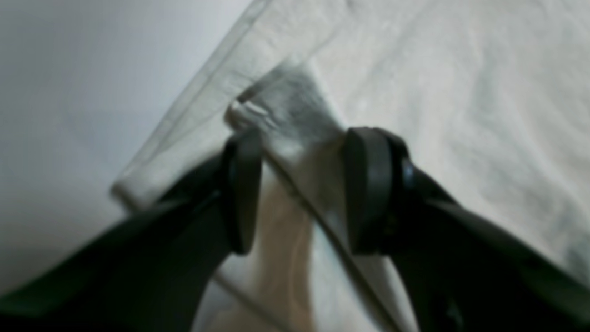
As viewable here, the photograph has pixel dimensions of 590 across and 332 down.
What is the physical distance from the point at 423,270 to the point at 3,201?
15.9 cm

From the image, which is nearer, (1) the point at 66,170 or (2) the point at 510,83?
(1) the point at 66,170

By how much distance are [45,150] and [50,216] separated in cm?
2.7

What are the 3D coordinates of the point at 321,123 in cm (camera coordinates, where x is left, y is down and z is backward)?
(-1.3, -2.0, -14.1)

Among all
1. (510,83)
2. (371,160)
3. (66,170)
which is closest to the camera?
(371,160)

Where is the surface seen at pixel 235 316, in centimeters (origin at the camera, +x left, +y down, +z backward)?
(2.7, 7.0, -14.3)

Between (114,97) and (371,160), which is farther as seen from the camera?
(114,97)

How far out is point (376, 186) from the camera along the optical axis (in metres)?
0.086

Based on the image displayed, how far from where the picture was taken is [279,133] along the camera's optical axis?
13.9cm

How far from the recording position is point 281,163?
0.141 m

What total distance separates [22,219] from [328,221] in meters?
0.129

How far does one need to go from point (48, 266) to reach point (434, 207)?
0.490 feet

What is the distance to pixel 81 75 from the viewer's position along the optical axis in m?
0.132

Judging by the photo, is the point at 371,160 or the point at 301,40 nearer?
the point at 371,160

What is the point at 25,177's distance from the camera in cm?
12.7

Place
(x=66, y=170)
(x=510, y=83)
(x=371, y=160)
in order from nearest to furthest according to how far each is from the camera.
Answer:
(x=371, y=160) < (x=66, y=170) < (x=510, y=83)

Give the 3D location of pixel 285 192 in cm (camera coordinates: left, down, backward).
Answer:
(0.4, 1.3, -14.7)

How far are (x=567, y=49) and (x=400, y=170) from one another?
0.657ft

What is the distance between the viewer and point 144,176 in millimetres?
134

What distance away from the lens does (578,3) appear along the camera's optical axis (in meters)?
0.194

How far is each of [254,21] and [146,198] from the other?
9.6 cm

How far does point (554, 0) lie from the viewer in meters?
0.189

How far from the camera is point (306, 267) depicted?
0.150 meters
